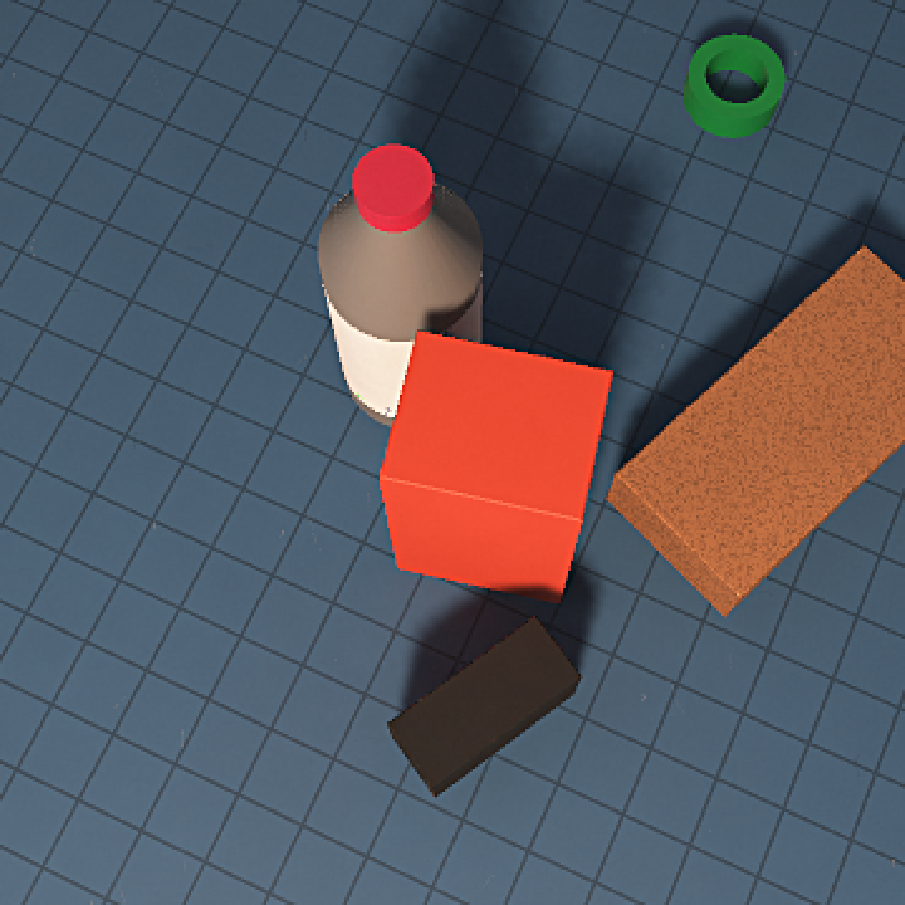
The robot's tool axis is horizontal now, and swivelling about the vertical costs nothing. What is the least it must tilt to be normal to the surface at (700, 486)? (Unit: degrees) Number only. 90
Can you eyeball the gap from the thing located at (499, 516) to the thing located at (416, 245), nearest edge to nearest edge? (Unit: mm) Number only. 9
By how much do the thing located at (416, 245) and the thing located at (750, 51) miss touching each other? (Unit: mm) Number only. 166
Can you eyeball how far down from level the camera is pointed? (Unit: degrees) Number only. 72
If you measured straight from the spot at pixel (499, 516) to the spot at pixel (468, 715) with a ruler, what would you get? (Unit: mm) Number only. 101
